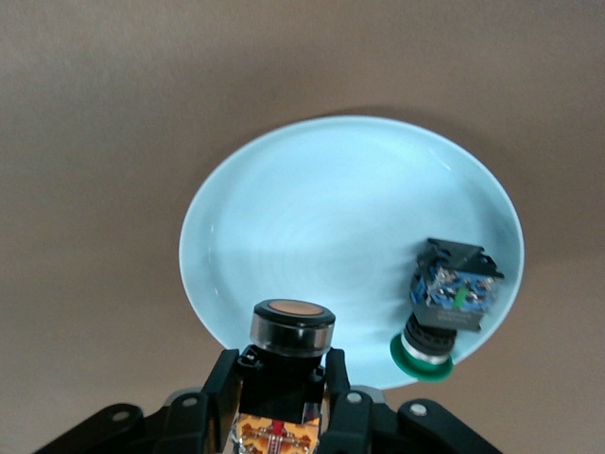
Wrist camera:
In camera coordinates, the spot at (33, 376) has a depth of 30 centimeters.
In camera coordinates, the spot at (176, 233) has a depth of 21 centimeters.
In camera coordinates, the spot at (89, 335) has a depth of 27 centimeters.
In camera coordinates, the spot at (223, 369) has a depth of 14 centimeters.
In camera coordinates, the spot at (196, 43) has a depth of 16 centimeters.
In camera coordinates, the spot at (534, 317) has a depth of 23 centimeters.
